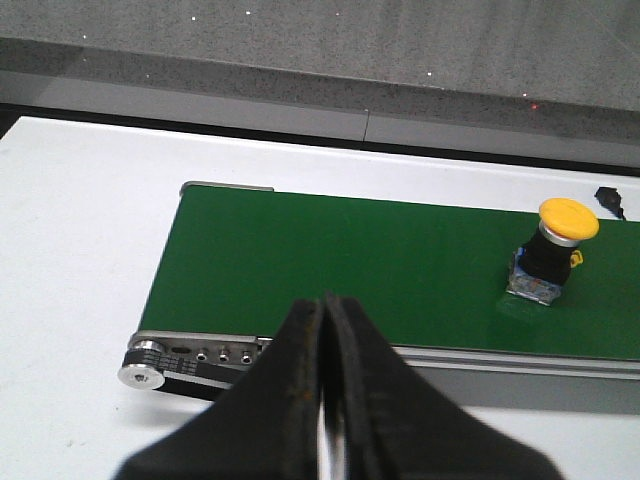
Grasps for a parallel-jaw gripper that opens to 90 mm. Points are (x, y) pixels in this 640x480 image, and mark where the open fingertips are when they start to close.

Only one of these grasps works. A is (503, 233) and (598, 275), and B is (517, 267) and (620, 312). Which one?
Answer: A

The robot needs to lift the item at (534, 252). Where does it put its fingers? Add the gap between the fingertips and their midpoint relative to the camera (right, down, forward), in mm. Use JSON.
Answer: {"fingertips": [[509, 227], [593, 269]], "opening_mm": 62, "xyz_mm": [167, 22, 360]}

